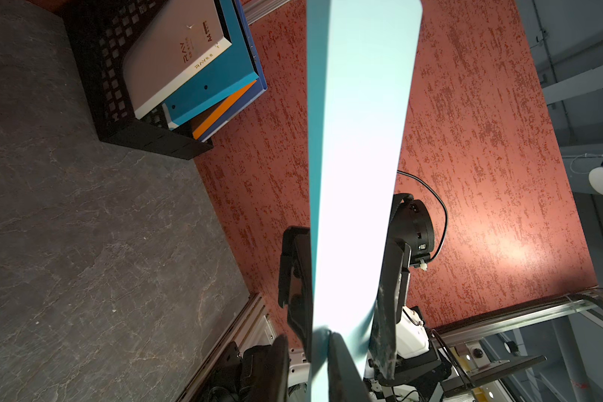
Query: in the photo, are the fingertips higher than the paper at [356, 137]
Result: no
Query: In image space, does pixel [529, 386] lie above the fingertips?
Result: no
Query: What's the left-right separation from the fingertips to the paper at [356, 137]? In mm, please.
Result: 13 mm to the right
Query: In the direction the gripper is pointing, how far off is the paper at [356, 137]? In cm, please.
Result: about 0.7 cm
